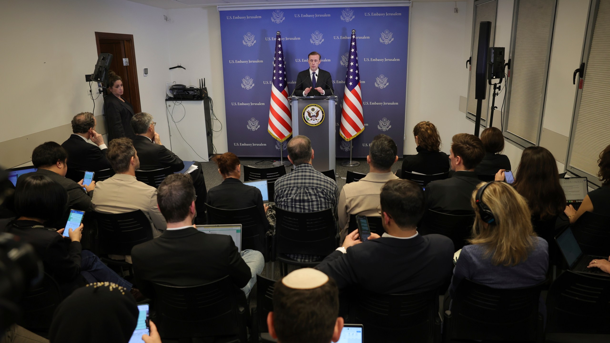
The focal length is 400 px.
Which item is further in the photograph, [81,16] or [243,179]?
[243,179]

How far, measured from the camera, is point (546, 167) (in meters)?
2.55

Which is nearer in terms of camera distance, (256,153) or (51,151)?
(51,151)

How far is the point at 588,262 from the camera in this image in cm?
242

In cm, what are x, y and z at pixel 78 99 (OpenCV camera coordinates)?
(-291, -92, 517)

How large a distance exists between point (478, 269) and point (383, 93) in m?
5.74

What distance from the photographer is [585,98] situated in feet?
12.6

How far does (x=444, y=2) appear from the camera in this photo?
271 inches

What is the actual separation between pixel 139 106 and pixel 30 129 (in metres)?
2.29

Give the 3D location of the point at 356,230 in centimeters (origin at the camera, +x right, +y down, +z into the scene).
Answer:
(26, 30, 200)

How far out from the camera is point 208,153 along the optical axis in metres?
7.56

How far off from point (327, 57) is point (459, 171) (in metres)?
4.76

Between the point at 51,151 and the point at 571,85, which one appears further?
the point at 571,85

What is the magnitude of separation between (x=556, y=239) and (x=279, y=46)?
18.1 feet

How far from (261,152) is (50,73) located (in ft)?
12.6

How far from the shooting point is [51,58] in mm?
4660

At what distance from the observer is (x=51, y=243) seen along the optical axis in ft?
6.78

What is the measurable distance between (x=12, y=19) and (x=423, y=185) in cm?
439

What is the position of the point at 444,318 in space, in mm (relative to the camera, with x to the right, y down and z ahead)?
(672, 711, 1940)

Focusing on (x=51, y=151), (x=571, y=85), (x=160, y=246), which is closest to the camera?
(x=160, y=246)

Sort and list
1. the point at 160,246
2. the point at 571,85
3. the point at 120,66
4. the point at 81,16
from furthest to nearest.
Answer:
the point at 120,66, the point at 81,16, the point at 571,85, the point at 160,246

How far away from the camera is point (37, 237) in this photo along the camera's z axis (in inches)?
80.6

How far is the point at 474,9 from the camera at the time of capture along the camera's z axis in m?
6.64
